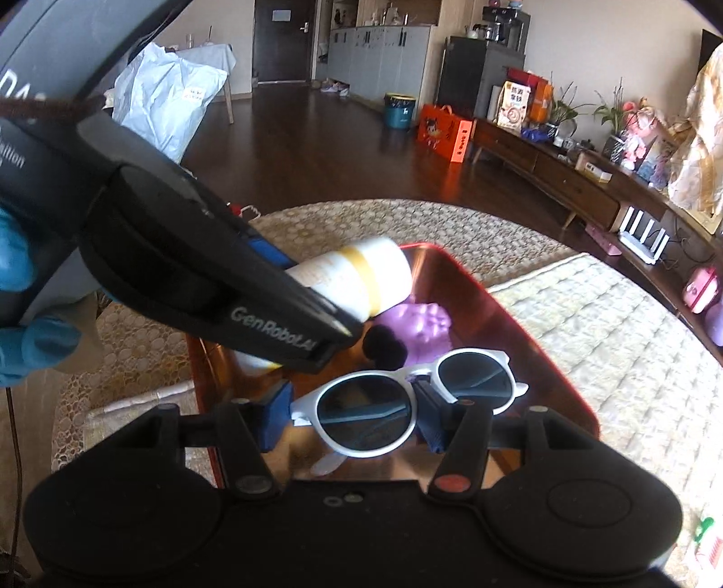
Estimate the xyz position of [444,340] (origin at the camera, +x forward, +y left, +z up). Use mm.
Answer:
(194, -53, -19)

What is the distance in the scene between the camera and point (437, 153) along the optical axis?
2.122 m

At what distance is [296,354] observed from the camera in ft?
0.323

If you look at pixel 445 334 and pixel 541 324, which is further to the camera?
pixel 541 324

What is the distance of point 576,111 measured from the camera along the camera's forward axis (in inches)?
57.07

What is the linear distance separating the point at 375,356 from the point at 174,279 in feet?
0.517

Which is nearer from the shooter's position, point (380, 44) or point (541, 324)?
point (541, 324)

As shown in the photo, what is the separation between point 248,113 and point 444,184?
2.213 m

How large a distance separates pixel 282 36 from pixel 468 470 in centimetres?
566.9

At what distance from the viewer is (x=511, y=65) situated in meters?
1.638

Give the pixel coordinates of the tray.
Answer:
(564, 375)

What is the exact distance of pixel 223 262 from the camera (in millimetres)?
68

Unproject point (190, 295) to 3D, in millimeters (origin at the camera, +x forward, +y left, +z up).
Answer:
(66, 36, 3)

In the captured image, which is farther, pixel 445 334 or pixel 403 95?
pixel 403 95

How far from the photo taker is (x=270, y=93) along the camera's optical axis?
142.99 inches

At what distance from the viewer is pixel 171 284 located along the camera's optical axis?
0.062 meters

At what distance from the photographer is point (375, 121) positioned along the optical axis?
267.5 cm

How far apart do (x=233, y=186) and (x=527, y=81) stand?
1.916 meters
